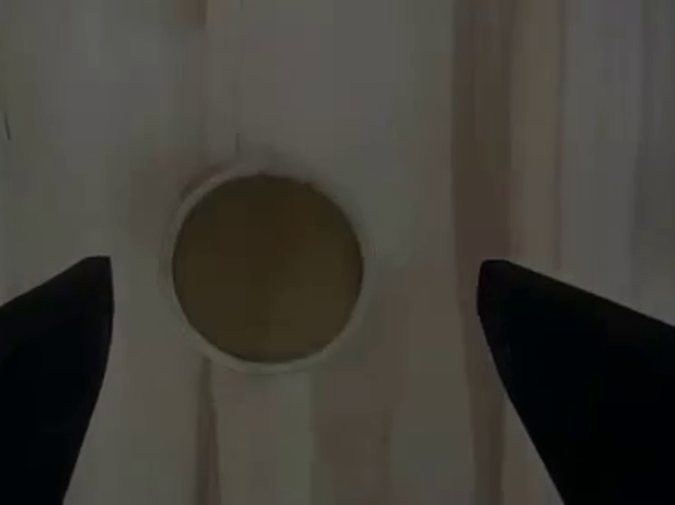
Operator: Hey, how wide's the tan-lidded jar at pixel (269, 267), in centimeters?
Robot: 5.2 cm.
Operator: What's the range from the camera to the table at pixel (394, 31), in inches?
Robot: 10.4 in.
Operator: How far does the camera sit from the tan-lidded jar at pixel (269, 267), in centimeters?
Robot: 15.9 cm.
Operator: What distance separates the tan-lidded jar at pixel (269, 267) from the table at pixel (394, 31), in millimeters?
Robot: 150 mm.
